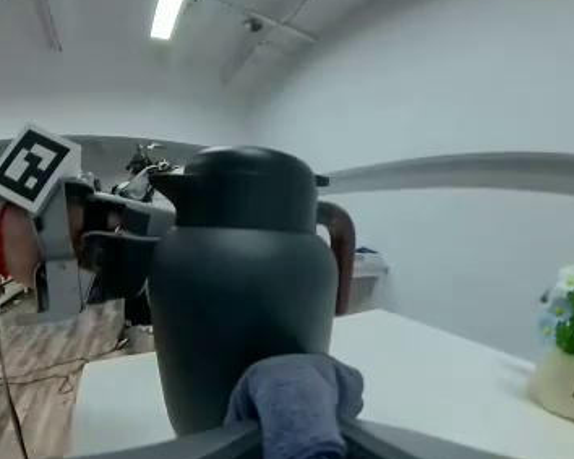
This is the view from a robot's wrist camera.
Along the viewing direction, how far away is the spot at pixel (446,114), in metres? Close to 1.331 m.
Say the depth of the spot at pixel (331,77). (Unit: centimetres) Roughly 230.1 cm from the viewpoint.
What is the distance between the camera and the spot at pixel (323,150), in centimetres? The camera is 235.5 cm from the spot at pixel (323,150).
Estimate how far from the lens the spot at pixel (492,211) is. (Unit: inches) 45.4 in, roughly.
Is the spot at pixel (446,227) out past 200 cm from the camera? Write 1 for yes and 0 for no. 0
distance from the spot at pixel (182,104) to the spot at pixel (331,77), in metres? It comes to 2.431 m.
